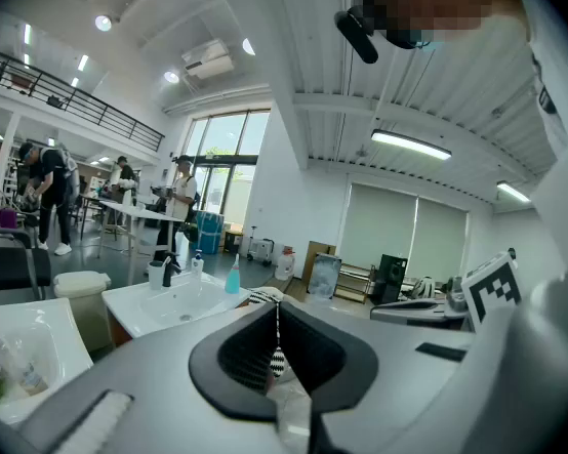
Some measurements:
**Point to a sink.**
(165, 311)

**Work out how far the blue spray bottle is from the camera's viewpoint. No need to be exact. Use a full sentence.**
Measured from the camera, the blue spray bottle is 77 cm away.

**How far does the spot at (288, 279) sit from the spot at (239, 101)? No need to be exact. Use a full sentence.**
Between the spot at (239, 101) and the spot at (288, 279), the distance is 530 cm.

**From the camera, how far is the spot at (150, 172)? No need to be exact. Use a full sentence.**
The spot at (150, 172) lies at roughly 466 cm from the camera.

